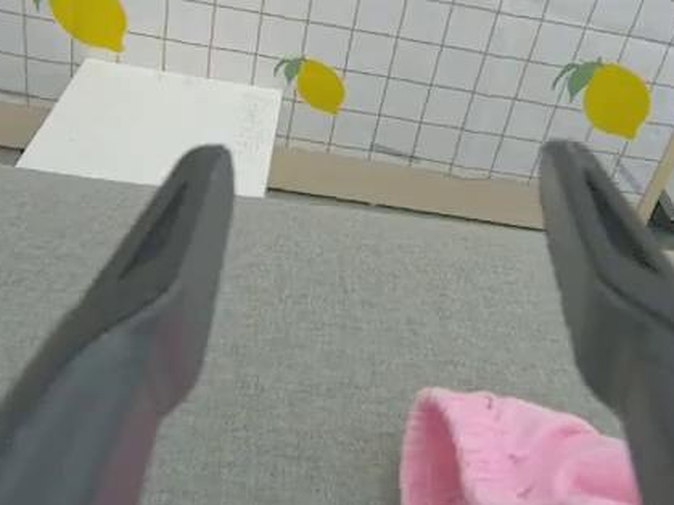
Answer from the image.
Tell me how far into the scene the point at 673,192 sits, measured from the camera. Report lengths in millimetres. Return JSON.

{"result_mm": 980}

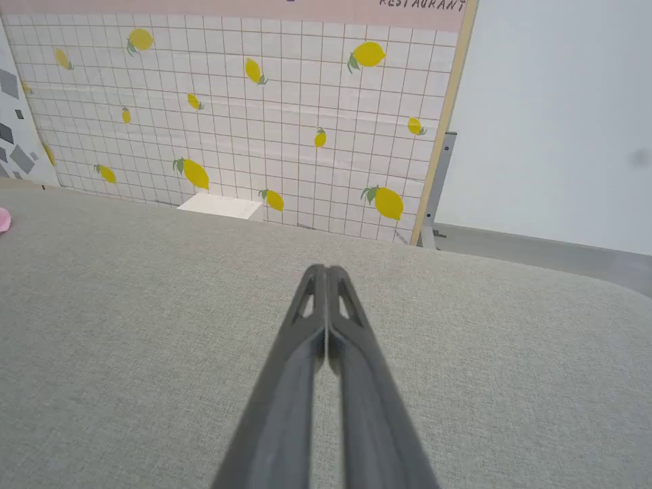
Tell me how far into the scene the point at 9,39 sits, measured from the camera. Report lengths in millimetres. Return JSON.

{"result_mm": 898}

